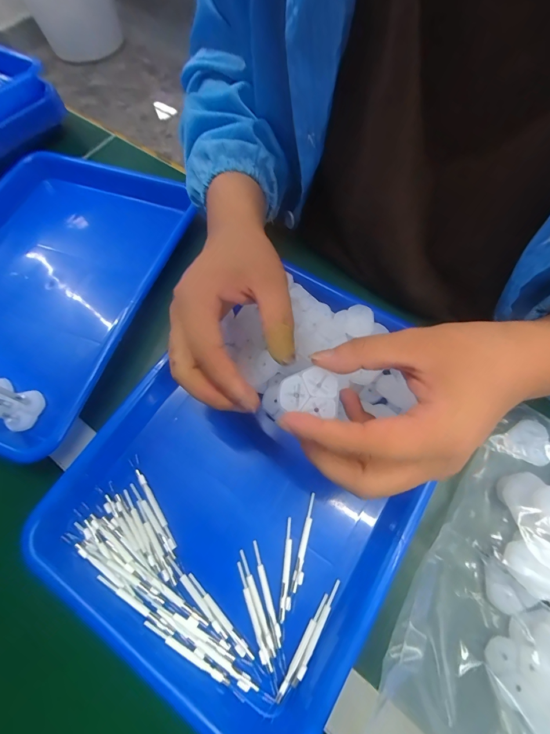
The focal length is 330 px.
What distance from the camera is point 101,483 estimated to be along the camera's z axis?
0.913 ft

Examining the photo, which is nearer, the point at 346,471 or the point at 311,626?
the point at 346,471

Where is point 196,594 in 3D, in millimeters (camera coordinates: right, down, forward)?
(-59, 171, 247)

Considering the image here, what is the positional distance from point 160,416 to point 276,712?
22.9 centimetres

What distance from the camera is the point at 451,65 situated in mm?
180

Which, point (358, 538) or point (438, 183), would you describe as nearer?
point (438, 183)

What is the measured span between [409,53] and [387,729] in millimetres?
361

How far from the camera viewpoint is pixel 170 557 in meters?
0.256

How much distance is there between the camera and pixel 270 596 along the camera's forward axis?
0.800 ft

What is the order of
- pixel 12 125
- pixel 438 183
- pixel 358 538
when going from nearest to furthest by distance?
pixel 438 183 → pixel 358 538 → pixel 12 125

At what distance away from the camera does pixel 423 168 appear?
22.8 centimetres

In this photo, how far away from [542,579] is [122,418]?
0.332 metres

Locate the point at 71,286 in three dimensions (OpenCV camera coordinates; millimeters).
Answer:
(-224, -88, 360)

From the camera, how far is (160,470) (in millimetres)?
285

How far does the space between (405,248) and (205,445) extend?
9.71 inches

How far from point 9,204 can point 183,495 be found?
1.355 feet

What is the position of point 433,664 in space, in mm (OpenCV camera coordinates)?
(92, 173, 191)

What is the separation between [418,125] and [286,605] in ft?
1.122

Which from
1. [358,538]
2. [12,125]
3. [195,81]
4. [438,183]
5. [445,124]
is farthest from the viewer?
[12,125]

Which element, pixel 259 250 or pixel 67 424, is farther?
pixel 67 424

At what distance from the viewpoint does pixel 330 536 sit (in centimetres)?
26.2

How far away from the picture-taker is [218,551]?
0.850 ft

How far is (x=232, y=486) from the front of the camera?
28.2 centimetres
